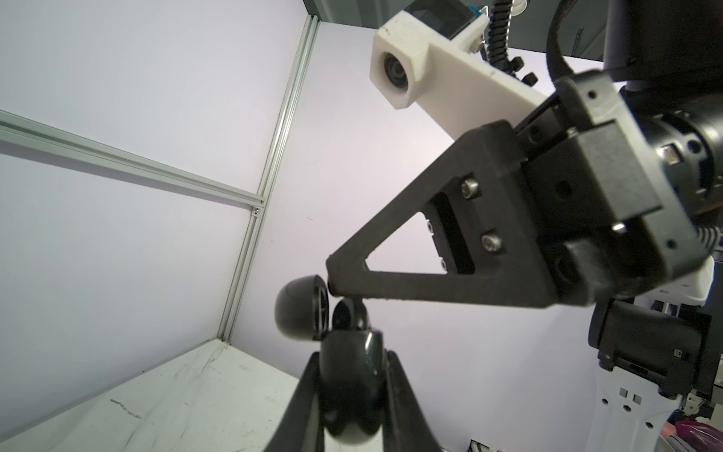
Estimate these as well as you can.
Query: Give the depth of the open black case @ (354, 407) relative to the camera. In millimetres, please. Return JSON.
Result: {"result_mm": 71}
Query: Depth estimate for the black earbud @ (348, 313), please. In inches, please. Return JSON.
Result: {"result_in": 3.3}
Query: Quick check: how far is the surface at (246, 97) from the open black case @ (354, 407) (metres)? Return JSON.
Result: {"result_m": 0.704}
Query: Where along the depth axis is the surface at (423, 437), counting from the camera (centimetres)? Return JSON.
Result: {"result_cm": 6.0}
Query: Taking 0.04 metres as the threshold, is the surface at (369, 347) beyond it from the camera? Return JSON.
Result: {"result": true}
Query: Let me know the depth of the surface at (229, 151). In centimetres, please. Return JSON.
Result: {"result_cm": 61.9}
